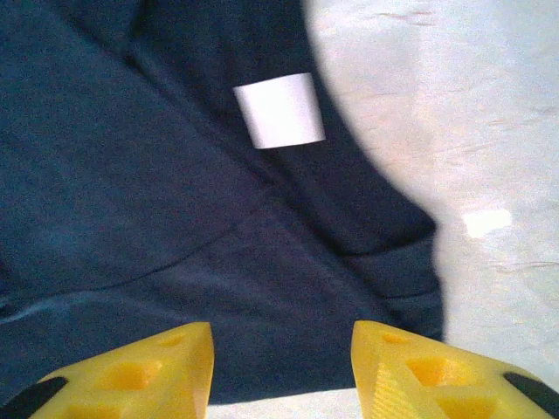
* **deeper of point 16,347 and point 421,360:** point 16,347
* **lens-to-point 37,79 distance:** 155 millimeters
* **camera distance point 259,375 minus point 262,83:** 51 millimeters
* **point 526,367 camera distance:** 149 millimeters
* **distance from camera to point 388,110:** 124 millimeters
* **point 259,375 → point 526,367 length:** 124 millimeters
